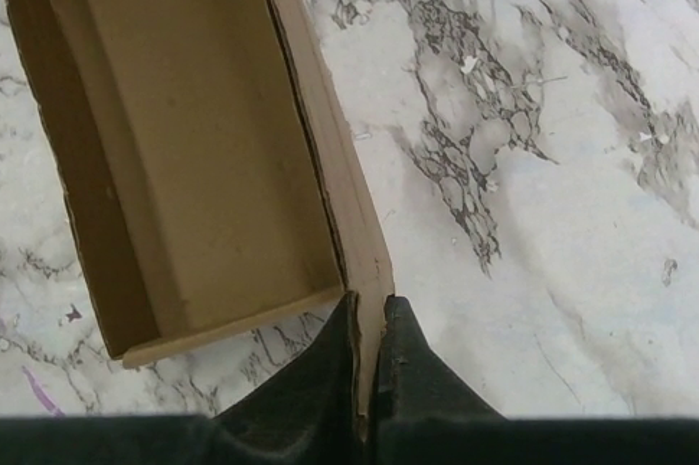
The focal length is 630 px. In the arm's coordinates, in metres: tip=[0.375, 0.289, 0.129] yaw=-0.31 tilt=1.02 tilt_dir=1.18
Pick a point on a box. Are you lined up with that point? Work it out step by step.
Box: pixel (222, 216)
Spot straight below the gripper: (355, 312)
Error right in the picture ≈ -0.054 m
Error up in the picture ≈ 0.038 m
Picture right, in the arm's axes = (cos(yaw), sin(yaw)) = (cos(-0.31), sin(-0.31)) = (0.952, -0.305)
Picture up, in the arm's axes = (-sin(yaw), cos(yaw)) = (0.305, 0.952)
Move = error right × picture right + error up × picture up = -0.054 × (0.952, -0.305) + 0.038 × (0.305, 0.952) = (-0.040, 0.053) m
New position = tip + move = (0.375, 0.289) + (-0.040, 0.053) = (0.335, 0.342) m
Length of the move = √((-0.040)² + 0.053²) = 0.066 m
Lined up (within 0.02 m)? 0.066 ≥ 0.02, so no
